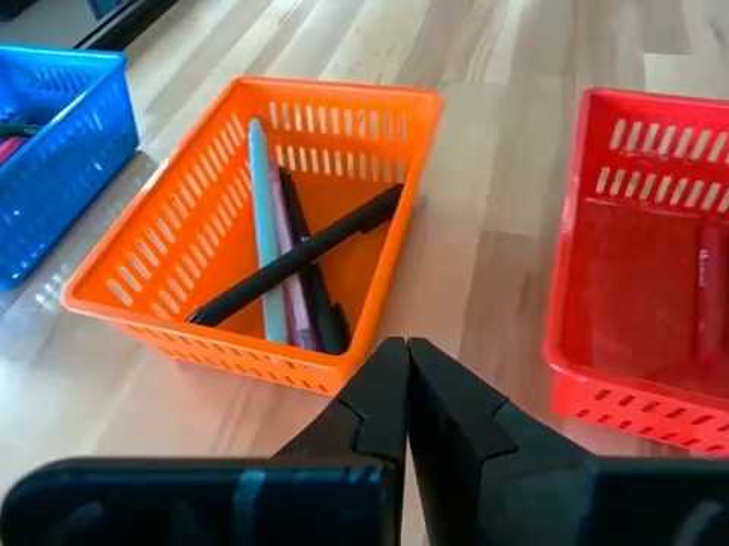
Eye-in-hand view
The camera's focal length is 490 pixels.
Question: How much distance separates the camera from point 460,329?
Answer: About 21.7 cm

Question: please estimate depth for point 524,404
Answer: About 19.3 cm

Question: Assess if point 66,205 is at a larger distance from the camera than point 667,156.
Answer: Yes

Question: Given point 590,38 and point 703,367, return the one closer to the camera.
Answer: Point 703,367

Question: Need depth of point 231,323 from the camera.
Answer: About 22.3 cm

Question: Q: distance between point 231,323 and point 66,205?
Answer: About 13.1 cm

